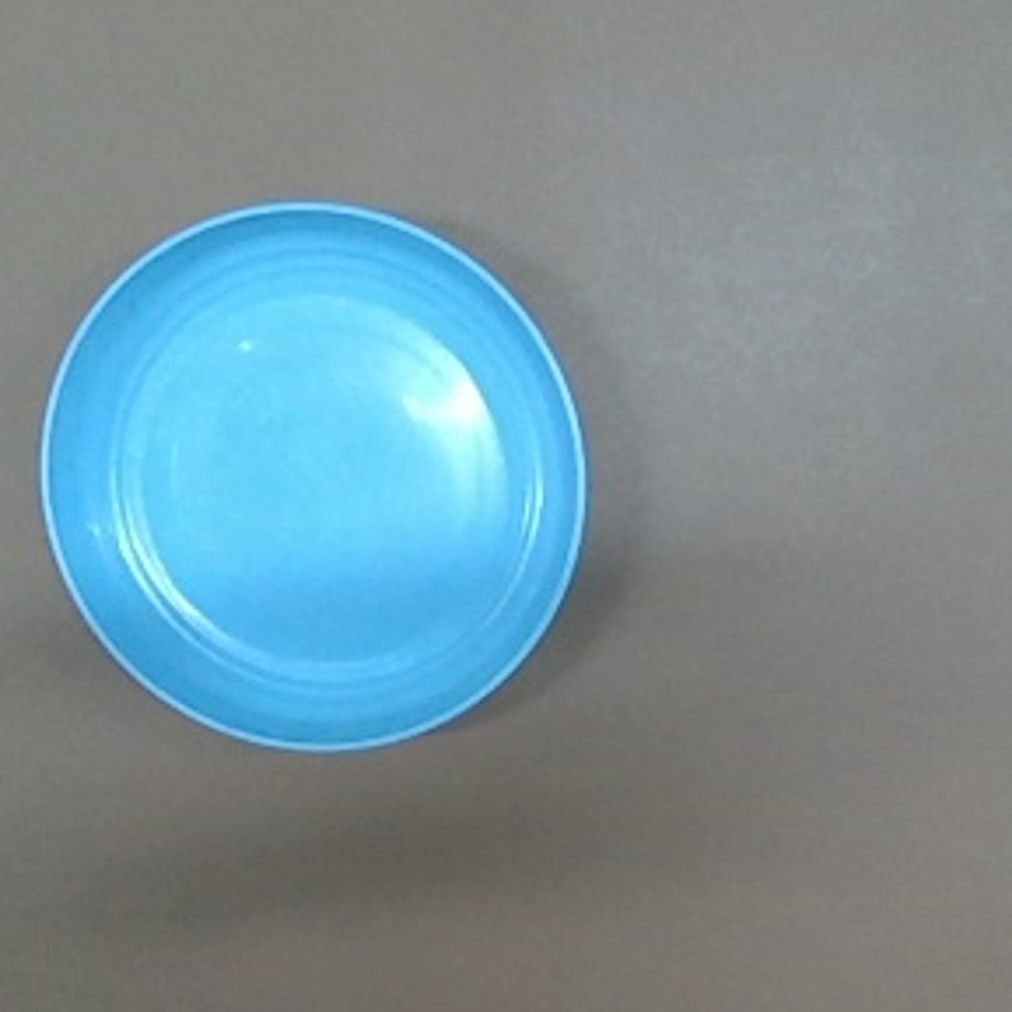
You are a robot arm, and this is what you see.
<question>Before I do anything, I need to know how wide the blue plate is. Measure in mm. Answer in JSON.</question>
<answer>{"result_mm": 196}</answer>
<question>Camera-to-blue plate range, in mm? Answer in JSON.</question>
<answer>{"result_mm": 509}</answer>
